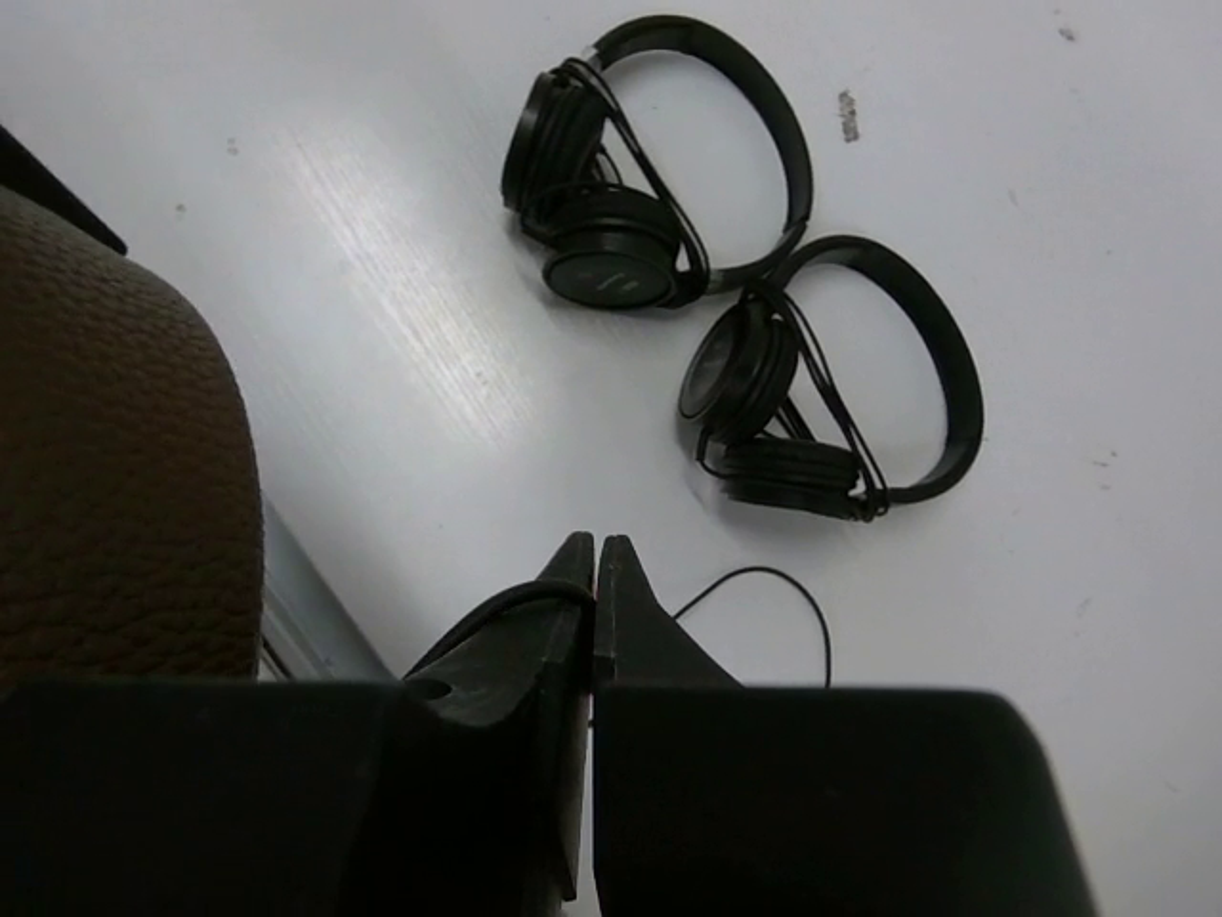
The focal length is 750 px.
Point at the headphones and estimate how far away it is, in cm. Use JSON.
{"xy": [613, 237], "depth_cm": 33.8}
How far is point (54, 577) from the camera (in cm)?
6.5
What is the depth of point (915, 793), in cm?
3.0
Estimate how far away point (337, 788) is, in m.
0.031
